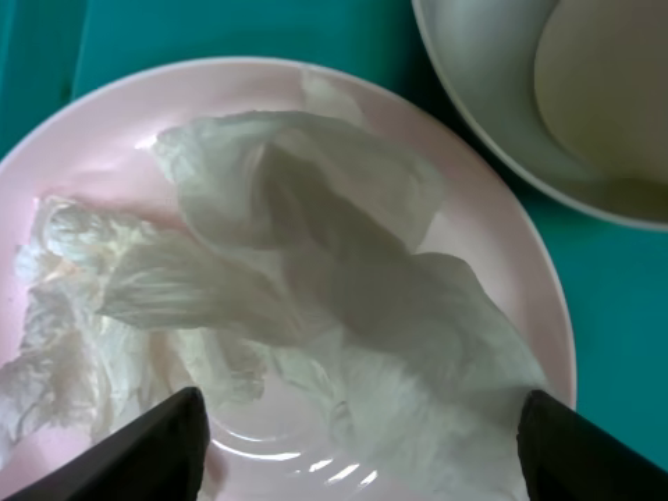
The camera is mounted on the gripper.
real distance the whitish-pink plate @ [102, 132] to the crumpled white paper @ [295, 265] (meters) = 0.068
the spot at [550, 425]-the crumpled white paper @ [295, 265] closer to camera = spot at [550, 425]
distance between the spot at [380, 163] and the spot at [366, 216] (meters) = 0.015
